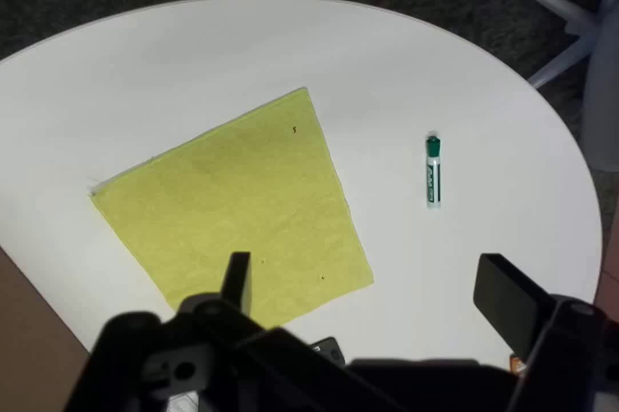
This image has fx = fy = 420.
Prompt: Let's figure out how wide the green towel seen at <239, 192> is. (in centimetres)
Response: The green towel seen at <239, 192>: about 31.9 cm.

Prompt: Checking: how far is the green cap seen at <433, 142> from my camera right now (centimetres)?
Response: About 60.6 cm.

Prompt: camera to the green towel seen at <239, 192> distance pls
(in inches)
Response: Depth: 23.5 in.

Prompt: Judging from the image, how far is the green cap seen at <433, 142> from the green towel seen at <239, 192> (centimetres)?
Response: Looks like 28.8 cm.

